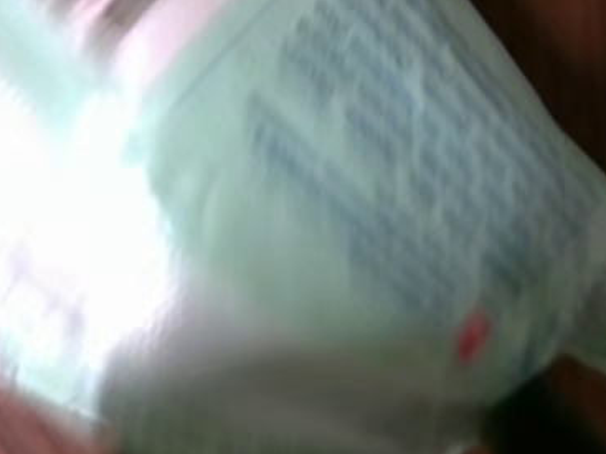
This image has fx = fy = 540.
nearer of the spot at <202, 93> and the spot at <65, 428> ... the spot at <202, 93>
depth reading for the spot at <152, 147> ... 0.070 m
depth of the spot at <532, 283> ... 0.076 m
